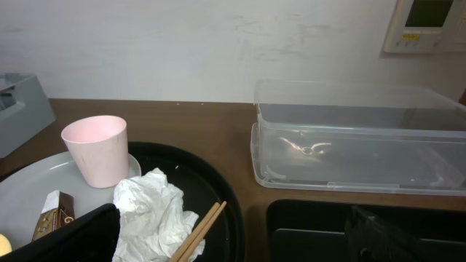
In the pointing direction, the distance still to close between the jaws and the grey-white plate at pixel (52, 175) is 21.9 cm.
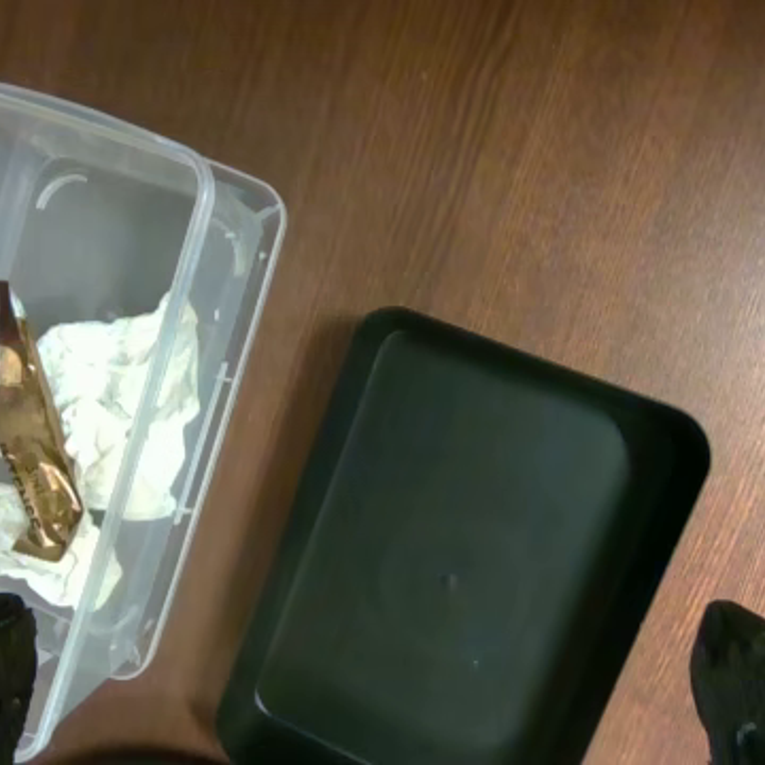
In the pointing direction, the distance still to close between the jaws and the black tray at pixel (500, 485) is 25.4 cm.
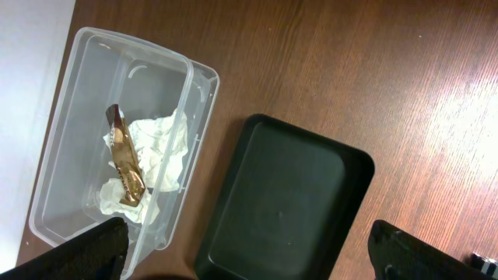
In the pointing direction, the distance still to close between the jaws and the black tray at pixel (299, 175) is 25.5 cm.
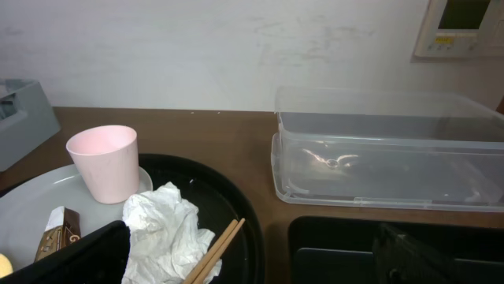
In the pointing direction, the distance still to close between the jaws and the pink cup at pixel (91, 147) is 22.5 cm.
